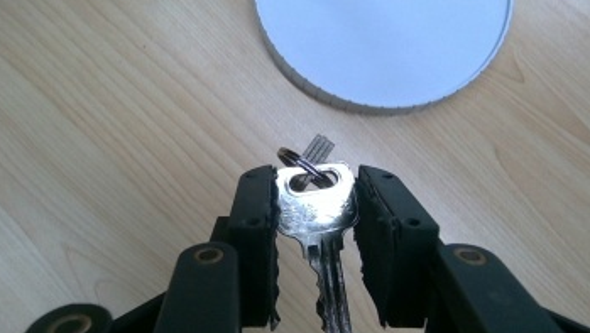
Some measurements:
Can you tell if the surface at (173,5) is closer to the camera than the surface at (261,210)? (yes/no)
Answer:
no
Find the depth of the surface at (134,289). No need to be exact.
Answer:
The surface at (134,289) sits about 0.22 m away.
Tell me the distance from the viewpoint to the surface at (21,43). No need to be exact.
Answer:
0.24 m or so.
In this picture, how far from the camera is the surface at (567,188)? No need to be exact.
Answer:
Estimated at 0.24 m.
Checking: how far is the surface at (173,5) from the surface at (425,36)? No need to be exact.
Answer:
Around 0.17 m.
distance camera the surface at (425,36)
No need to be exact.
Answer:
The depth is 0.24 m.
